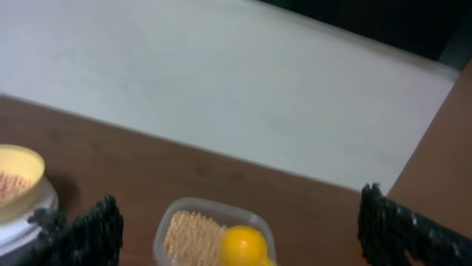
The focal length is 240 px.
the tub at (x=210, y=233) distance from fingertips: 274 mm
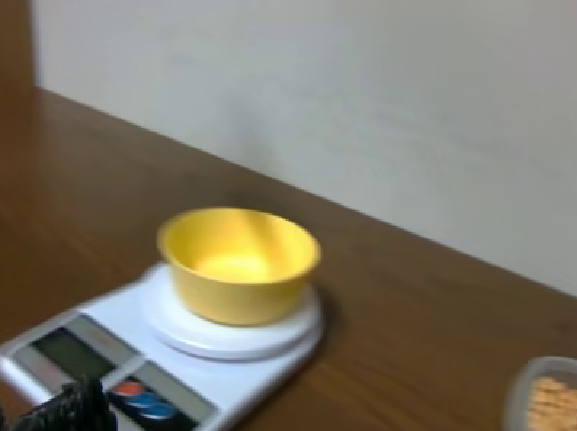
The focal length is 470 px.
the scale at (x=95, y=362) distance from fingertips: 276 mm
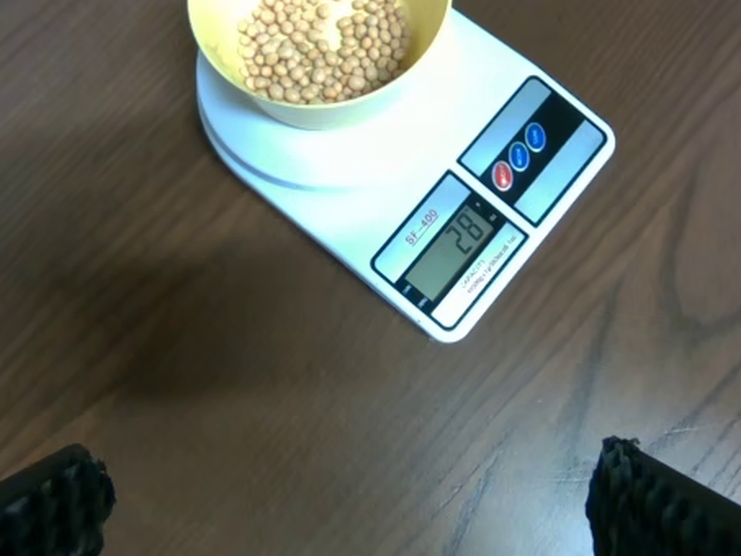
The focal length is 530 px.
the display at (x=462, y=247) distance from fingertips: 199 mm
